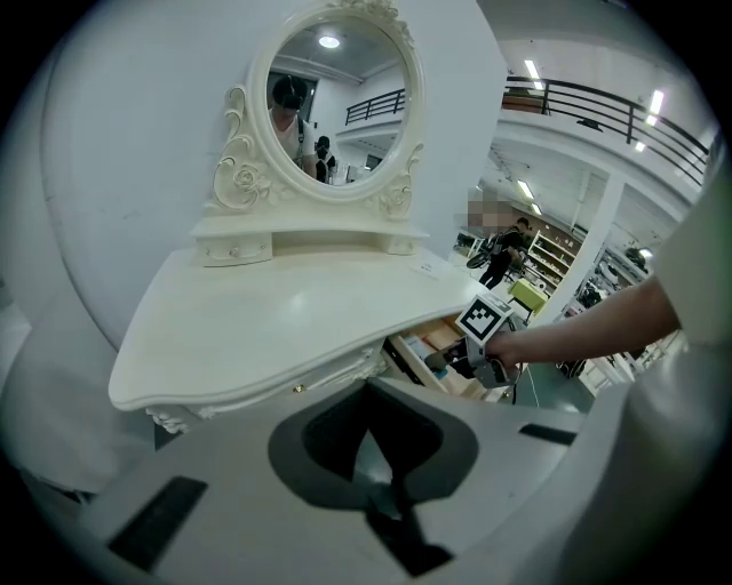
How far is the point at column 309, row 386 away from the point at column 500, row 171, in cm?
532 cm.

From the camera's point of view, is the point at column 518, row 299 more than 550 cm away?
No.

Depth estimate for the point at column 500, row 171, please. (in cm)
297 cm.

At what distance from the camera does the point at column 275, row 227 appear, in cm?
36 cm.

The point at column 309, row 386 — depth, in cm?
29 cm.

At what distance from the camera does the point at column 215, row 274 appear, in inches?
12 in.

